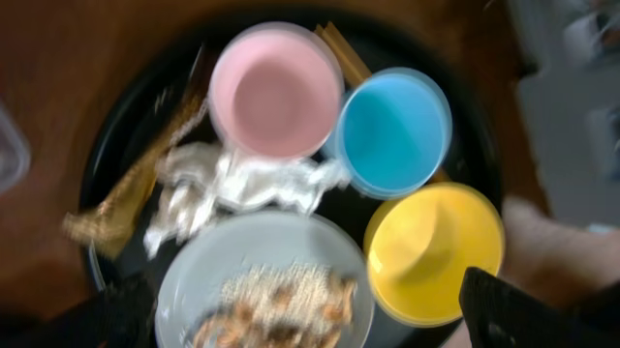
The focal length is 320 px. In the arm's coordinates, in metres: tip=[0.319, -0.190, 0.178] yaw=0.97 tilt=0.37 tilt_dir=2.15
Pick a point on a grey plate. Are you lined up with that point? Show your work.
Grey plate: at (269, 238)
Spot straight below the gripper: (281, 194)
Gap right in the image ≈ -0.009 m
Gap up in the image ≈ -0.043 m
Image right, in the arm's axes = (cos(yaw), sin(yaw)) = (cos(0.97), sin(0.97)) = (0.565, 0.825)
Image up, in the arm's axes = (-sin(yaw), cos(yaw)) = (-0.825, 0.565)
Move = gap right * image right + gap up * image up = -0.009 * (0.565, 0.825) + (-0.043) * (-0.825, 0.565) = (0.030, -0.032) m
New position = tip + move = (0.319, -0.190) + (0.030, -0.032) = (0.349, -0.222) m
Distance to move = sqrt(0.030^2 + (-0.032)^2) = 0.044 m
Lined up (within 0.02 m)? 0.044 >= 0.02, so no
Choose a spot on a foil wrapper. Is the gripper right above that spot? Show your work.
Foil wrapper: at (218, 180)
Spot straight below the gripper: (281, 194)
Gap right in the image ≈ -0.046 m
Gap up in the image ≈ 0.013 m
Image right, in the arm's axes = (cos(yaw), sin(yaw)) = (cos(0.97), sin(0.97)) = (0.565, 0.825)
Image up, in the arm's axes = (-sin(yaw), cos(yaw)) = (-0.825, 0.565)
Move = gap right * image right + gap up * image up = -0.046 * (0.565, 0.825) + 0.013 * (-0.825, 0.565) = (-0.037, -0.031) m
New position = tip + move = (0.319, -0.190) + (-0.037, -0.031) = (0.282, -0.221) m
Distance to move = sqrt((-0.037)^2 + (-0.031)^2) = 0.048 m
Lined up (within 0.02 m)? 0.048 >= 0.02, so no
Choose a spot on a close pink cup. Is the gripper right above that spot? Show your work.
Close pink cup: at (276, 78)
Spot straight below the gripper: (281, 194)
Gap right in the image ≈ -0.003 m
Gap up in the image ≈ 0.091 m
Image right, in the arm's axes = (cos(yaw), sin(yaw)) = (cos(0.97), sin(0.97)) = (0.565, 0.825)
Image up, in the arm's axes = (-sin(yaw), cos(yaw)) = (-0.825, 0.565)
Move = gap right * image right + gap up * image up = -0.003 * (0.565, 0.825) + 0.091 * (-0.825, 0.565) = (-0.077, 0.049) m
New position = tip + move = (0.319, -0.190) + (-0.077, 0.049) = (0.242, -0.141) m
Distance to move = sqrt((-0.077)^2 + 0.049^2) = 0.091 m
Lined up (within 0.02 m)? 0.091 >= 0.02, so no
